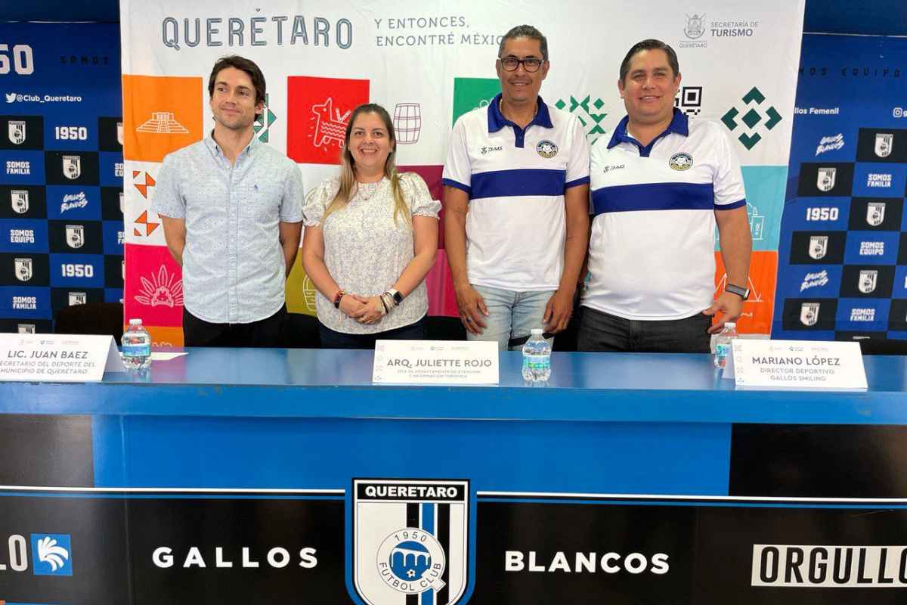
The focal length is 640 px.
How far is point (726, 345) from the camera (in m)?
1.40
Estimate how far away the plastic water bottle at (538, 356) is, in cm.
127.8
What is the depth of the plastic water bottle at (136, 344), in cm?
132.4
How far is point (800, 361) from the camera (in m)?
1.23
